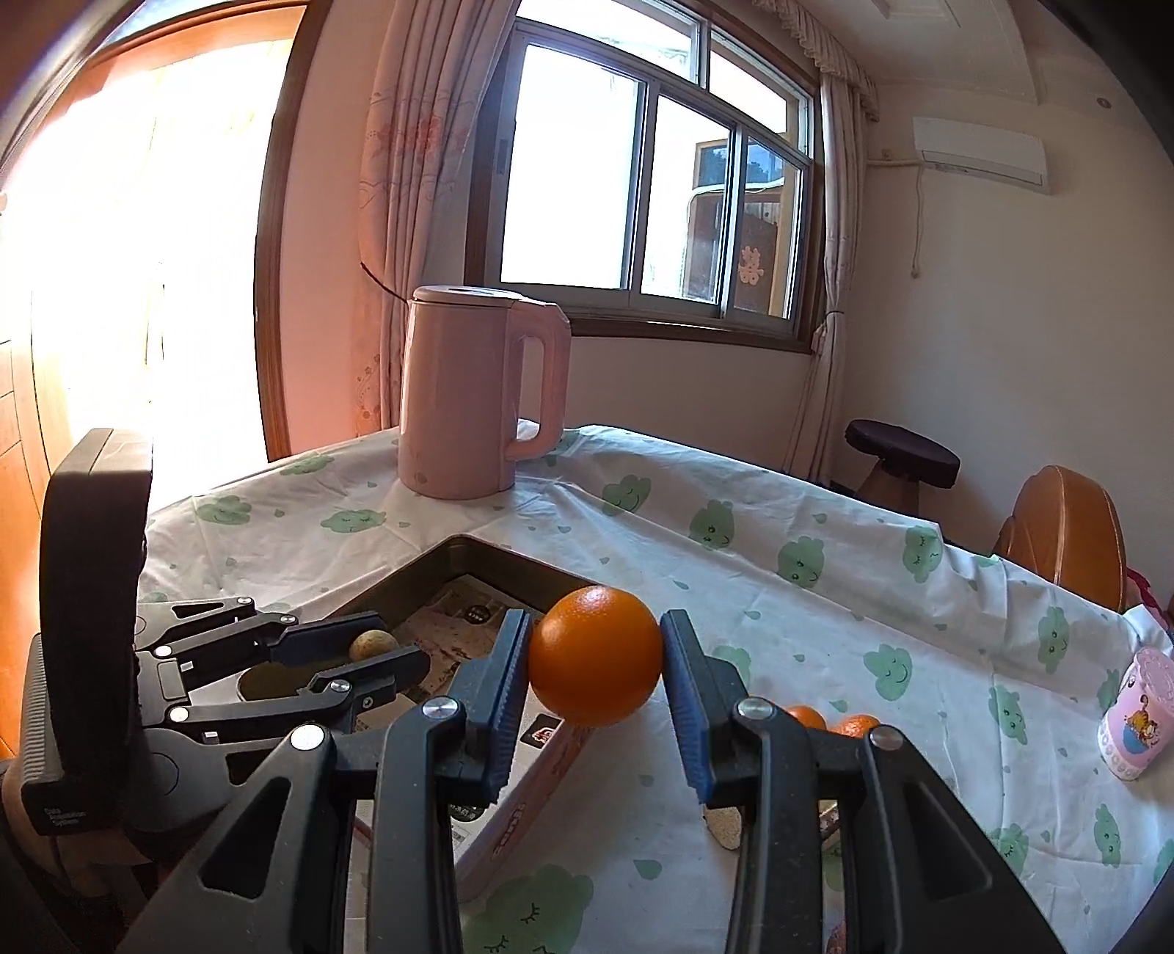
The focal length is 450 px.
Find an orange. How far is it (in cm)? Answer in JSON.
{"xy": [596, 643], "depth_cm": 10.3}
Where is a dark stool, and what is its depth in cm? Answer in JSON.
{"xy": [910, 461], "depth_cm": 157.4}
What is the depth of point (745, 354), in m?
1.796
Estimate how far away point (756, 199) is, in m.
1.620
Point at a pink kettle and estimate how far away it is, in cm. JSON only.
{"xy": [462, 356], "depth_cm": 40.7}
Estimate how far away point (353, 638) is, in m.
0.176
